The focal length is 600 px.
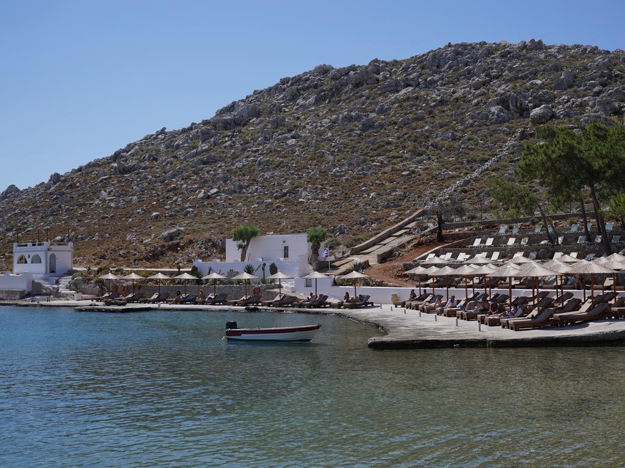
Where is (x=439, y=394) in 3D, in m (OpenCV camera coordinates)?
(2.89, 3.66, 13.53)

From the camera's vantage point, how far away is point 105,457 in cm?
1021

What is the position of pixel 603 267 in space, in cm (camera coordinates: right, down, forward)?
(1086, 124, 2219)

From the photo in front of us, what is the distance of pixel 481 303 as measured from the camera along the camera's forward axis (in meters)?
25.6

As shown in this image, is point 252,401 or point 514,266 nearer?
point 252,401

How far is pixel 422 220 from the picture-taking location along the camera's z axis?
180 ft

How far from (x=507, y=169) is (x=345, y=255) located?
26.9 metres

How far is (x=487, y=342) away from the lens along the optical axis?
61.9 feet

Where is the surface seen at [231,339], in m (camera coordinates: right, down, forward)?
(-3.21, 4.17, 23.47)

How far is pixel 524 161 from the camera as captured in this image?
117ft

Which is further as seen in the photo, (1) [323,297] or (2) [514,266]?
(1) [323,297]

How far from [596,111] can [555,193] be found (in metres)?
42.6

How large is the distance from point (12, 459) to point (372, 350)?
11.8m

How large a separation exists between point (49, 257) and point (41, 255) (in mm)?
742

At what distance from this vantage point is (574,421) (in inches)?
442

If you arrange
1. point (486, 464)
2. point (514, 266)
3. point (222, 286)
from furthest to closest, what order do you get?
point (222, 286)
point (514, 266)
point (486, 464)

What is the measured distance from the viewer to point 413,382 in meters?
14.7

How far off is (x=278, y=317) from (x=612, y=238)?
21303 mm

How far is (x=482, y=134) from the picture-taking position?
77750 mm

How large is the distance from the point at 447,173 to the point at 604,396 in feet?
192

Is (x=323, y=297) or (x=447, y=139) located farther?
(x=447, y=139)

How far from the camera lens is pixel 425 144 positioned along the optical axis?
79562mm

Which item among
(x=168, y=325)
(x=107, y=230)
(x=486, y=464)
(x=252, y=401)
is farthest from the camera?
(x=107, y=230)
